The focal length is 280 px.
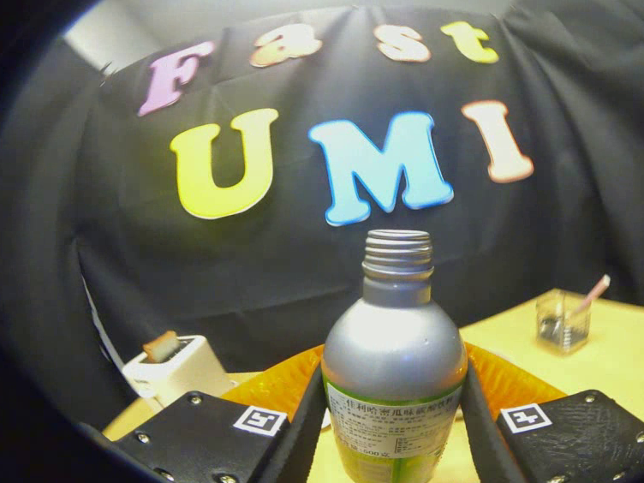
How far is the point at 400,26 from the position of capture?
2.220 feet

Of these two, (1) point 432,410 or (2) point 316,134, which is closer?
(1) point 432,410

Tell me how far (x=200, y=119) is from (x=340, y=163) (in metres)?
0.447

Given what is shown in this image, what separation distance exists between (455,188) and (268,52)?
76.0cm

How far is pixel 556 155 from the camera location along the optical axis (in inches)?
24.27

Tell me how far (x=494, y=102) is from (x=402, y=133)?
0.357m

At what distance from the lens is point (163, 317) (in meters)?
0.674

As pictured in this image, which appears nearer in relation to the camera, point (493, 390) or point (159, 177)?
point (493, 390)

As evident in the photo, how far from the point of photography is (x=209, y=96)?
691mm

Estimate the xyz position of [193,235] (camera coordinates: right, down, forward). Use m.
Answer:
(-0.333, -0.016, 0.666)

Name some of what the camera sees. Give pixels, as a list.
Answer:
- pink stick (593,293)

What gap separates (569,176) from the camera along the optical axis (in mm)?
601

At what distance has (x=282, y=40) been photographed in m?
0.694

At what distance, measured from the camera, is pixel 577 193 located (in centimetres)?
59.3

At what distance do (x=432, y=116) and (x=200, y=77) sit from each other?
74.9 cm

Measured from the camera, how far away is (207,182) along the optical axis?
66.2 cm

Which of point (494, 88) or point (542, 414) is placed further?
point (494, 88)

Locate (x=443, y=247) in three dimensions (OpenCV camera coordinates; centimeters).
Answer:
(29.1, 1.7, 63.4)
